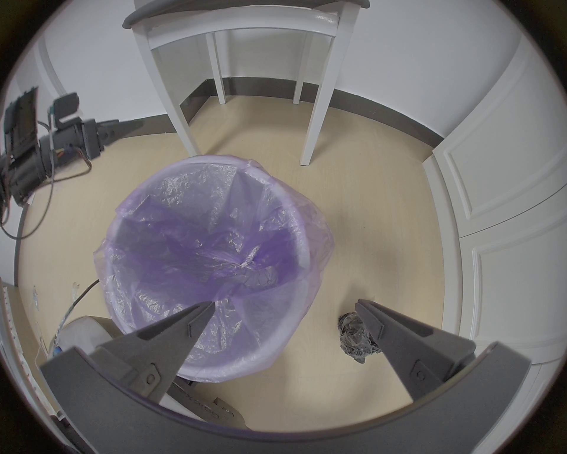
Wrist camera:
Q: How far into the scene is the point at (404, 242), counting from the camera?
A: 41.3 cm.
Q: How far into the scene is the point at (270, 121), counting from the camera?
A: 51.7 cm.
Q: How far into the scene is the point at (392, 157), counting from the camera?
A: 52.5 cm.
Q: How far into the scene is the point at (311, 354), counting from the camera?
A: 29.9 cm.
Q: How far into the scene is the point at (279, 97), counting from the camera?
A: 57.0 cm.
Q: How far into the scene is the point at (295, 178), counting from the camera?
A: 44.3 cm.
